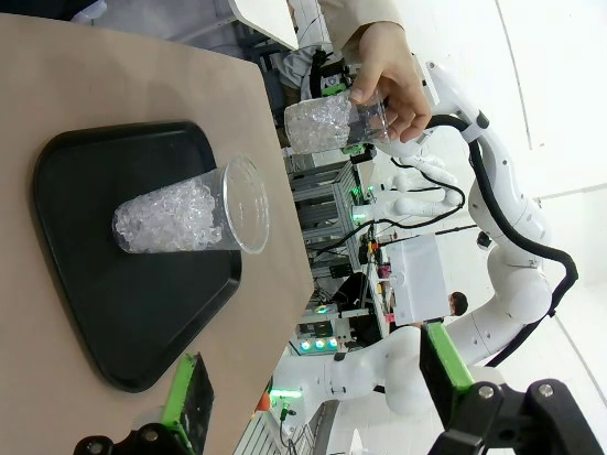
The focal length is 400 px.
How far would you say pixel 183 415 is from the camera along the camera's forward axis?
10.5 cm

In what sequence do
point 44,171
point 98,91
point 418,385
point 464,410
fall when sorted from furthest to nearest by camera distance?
point 418,385
point 98,91
point 44,171
point 464,410

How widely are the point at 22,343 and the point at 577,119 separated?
14.782ft

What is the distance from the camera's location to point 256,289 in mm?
710

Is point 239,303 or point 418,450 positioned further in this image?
point 418,450

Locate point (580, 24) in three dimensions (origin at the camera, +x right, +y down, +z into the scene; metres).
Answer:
(2.821, -2.112, 3.000)

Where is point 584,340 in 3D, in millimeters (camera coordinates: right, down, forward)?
(2689, 1065, 3035)

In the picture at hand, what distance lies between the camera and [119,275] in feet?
1.273

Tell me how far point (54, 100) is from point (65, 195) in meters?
0.095

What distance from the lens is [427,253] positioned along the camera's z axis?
103.46 inches

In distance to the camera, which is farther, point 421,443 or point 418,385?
point 421,443

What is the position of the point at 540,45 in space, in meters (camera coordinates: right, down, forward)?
(2.371, -1.852, 3.225)

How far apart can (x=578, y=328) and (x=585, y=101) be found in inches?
91.52

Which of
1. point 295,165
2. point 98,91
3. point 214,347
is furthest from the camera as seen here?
point 295,165

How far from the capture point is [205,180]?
346 millimetres

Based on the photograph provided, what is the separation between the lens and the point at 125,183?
416mm

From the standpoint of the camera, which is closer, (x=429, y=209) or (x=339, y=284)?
(x=429, y=209)

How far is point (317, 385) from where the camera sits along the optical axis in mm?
892

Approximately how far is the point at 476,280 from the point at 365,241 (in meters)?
1.929

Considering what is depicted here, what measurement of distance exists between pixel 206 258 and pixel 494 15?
158.74 inches

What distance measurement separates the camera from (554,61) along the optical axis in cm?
322.6

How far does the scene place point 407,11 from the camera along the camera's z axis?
11.616 feet

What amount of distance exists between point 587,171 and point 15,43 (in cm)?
461.5
